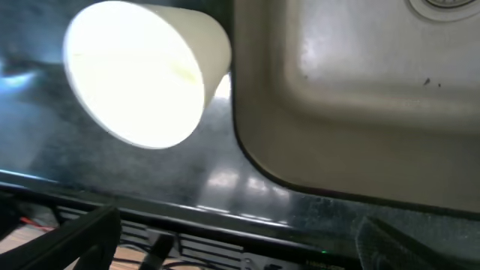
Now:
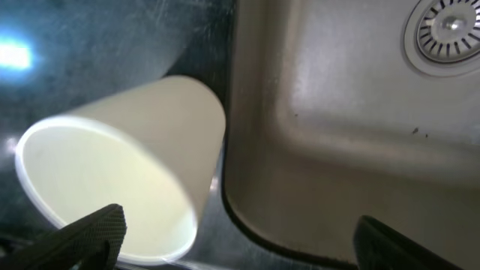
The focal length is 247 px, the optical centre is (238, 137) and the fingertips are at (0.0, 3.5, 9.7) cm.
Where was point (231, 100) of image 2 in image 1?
[235, 40]
